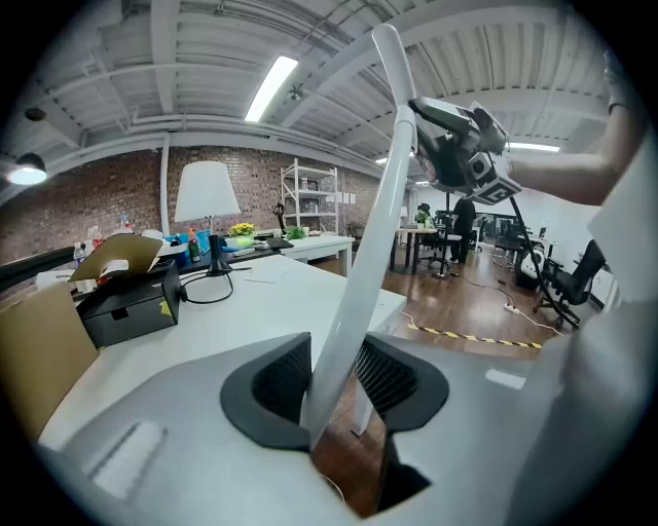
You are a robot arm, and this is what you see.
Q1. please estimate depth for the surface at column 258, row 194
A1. approx. 275.8 centimeters

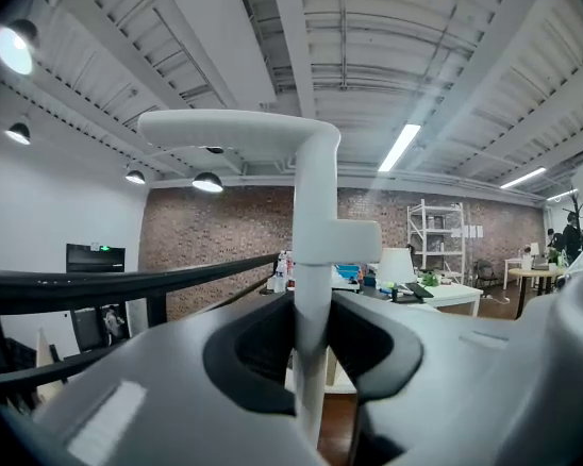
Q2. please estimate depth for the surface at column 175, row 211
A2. approx. 421.4 centimeters

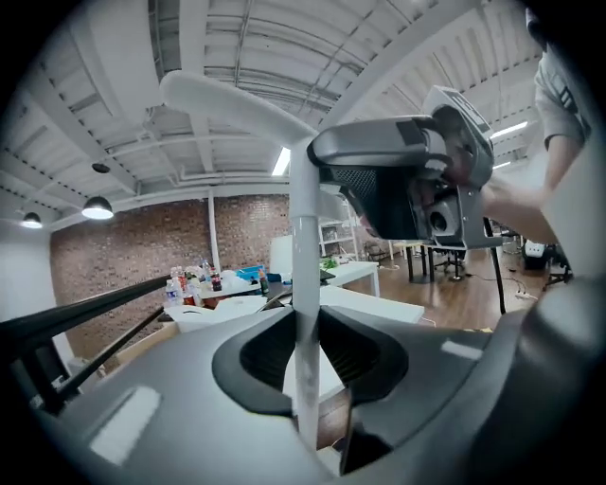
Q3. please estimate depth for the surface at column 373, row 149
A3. approx. 7.8 centimeters

